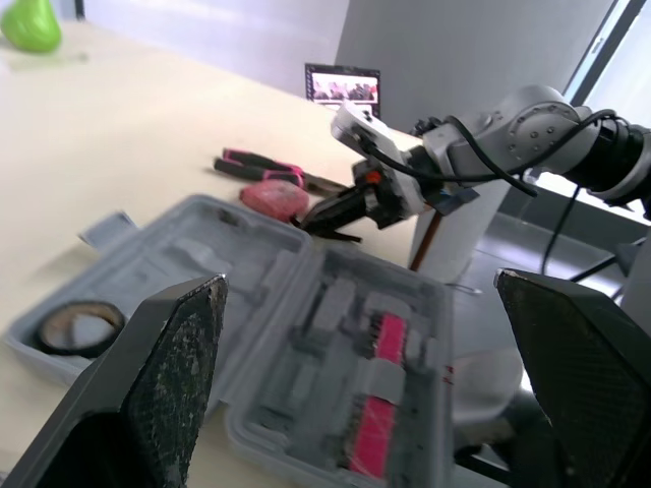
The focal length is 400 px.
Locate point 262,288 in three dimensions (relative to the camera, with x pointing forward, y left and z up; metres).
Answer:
(0.282, 0.047, -0.030)

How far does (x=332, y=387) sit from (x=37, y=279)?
0.20 metres

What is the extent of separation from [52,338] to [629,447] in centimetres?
24.2

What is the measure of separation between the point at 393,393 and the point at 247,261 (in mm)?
146

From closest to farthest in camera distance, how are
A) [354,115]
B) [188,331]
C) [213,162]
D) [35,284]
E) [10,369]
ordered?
1. [188,331]
2. [10,369]
3. [35,284]
4. [354,115]
5. [213,162]

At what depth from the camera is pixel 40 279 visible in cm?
24.6

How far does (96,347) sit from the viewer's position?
21.0 centimetres

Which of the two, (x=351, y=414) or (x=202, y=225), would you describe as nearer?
(x=351, y=414)

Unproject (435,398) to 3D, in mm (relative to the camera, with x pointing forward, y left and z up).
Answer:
(248, -65, -95)

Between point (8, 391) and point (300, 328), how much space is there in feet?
0.51

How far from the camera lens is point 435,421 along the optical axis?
235 millimetres

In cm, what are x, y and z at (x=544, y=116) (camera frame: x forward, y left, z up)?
(30.3, -16.3, 9.8)

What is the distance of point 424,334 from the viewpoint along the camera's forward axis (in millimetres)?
294

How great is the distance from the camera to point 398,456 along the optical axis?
214 mm

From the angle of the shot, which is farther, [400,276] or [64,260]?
[400,276]

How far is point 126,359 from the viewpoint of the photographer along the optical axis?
0.06 metres

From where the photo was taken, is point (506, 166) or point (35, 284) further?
point (506, 166)

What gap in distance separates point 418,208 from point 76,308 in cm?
26.2

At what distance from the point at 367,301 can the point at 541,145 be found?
18.2cm

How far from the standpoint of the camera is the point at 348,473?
0.20m

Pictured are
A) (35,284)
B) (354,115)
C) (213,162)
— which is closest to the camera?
(35,284)

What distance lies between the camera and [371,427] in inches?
8.45

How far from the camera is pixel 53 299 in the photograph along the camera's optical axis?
0.743 feet
